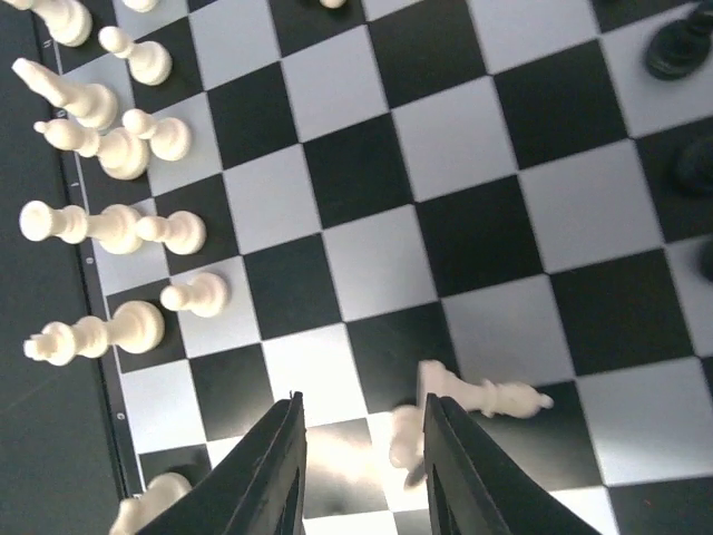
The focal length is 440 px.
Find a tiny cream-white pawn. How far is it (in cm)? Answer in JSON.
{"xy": [179, 231], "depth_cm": 15.2}
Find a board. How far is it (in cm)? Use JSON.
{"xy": [427, 178], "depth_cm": 13.8}
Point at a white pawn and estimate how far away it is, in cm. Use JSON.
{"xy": [149, 60], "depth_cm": 15.8}
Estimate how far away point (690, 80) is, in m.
0.118
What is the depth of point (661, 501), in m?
0.120
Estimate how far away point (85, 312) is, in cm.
17.4
